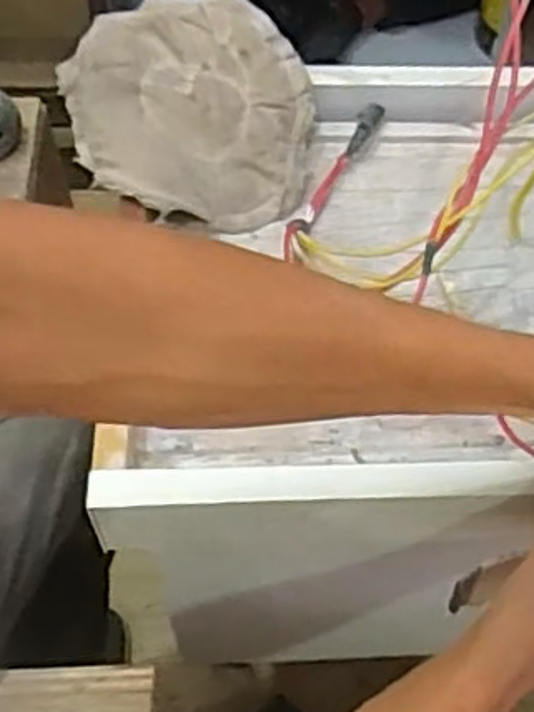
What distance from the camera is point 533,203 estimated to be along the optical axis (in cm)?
66.6

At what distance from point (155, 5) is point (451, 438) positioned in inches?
14.30

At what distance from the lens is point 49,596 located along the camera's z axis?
718mm

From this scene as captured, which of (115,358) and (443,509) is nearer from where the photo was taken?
(115,358)

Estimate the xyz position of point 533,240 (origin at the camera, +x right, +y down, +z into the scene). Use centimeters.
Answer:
(18.1, -7.8, 64.2)

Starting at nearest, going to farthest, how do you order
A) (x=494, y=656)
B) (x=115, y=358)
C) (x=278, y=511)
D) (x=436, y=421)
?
(x=115, y=358) → (x=494, y=656) → (x=278, y=511) → (x=436, y=421)

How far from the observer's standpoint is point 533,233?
0.646 metres

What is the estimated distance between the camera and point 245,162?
662 mm

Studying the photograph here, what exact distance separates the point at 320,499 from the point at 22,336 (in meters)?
0.216

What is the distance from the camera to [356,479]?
1.629ft

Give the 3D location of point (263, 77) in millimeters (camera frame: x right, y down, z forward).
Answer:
(0, -188, 682)

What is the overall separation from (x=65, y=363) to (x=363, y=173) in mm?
393

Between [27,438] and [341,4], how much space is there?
98.1 centimetres

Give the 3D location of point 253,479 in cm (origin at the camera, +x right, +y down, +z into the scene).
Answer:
(-0.7, 6.5, 49.9)

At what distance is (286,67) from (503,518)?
0.349 meters

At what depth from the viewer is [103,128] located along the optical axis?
65.9 cm

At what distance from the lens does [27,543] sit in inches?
23.63

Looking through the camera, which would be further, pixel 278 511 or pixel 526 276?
pixel 526 276

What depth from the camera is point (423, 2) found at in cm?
141.0

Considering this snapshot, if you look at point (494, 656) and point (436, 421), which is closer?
point (494, 656)

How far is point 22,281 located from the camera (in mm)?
324

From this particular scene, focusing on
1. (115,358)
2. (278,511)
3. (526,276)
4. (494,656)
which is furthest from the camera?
(526,276)

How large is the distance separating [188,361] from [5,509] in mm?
284
